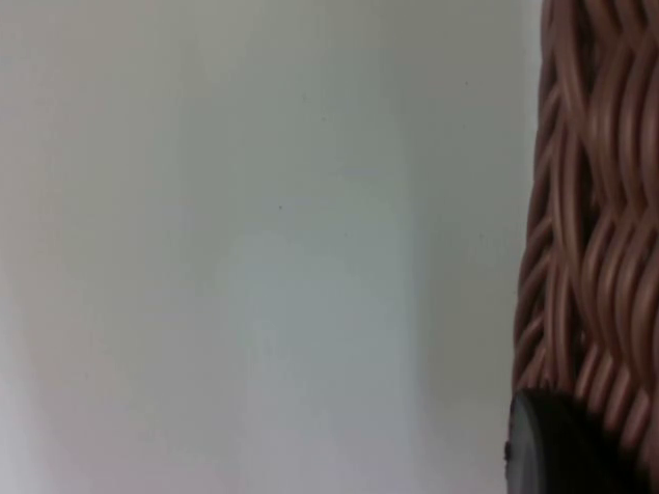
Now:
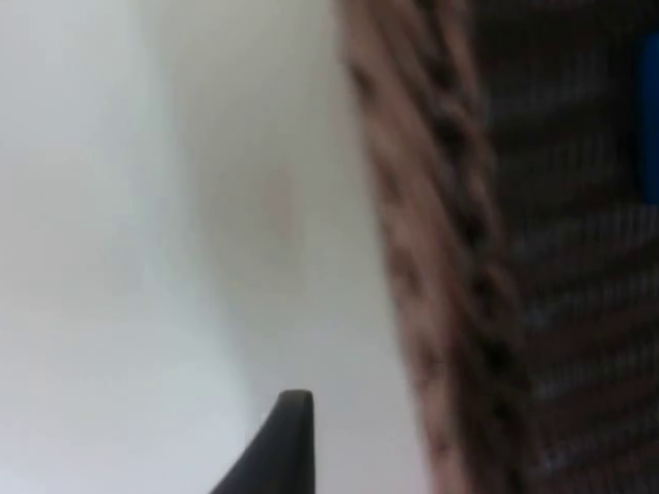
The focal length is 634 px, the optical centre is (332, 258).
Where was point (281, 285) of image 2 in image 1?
out of view
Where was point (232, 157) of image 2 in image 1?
out of view
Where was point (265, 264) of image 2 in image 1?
out of view
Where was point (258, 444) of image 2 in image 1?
on the gripper
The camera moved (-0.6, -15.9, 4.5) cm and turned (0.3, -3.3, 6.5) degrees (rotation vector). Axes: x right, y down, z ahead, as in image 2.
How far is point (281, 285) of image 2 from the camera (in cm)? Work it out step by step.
In image 1: out of view, so can't triangulate
Depth ≈ 18.0 cm
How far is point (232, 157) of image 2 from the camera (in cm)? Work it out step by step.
In image 1: out of view, so can't triangulate
Depth ≈ 17.1 cm
